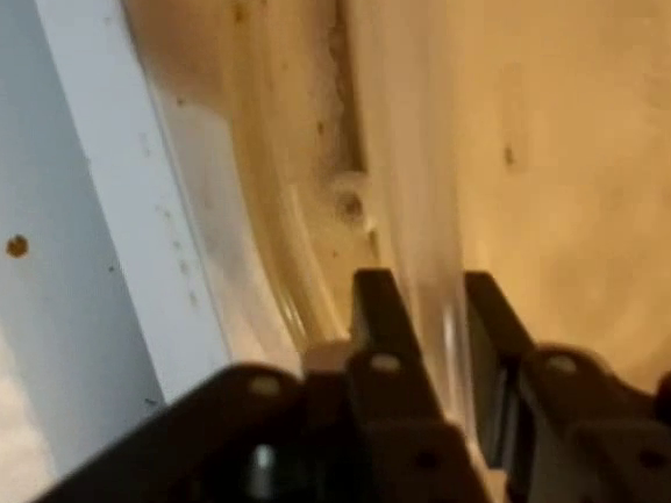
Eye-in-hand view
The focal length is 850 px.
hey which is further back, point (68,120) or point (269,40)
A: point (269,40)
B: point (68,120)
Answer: B
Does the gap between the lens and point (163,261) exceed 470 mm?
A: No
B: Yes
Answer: A
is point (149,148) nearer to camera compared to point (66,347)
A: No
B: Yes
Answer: B
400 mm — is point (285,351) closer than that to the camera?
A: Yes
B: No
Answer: A
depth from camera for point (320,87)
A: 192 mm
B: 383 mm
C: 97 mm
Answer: A
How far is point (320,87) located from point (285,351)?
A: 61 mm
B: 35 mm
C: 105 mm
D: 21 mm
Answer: A
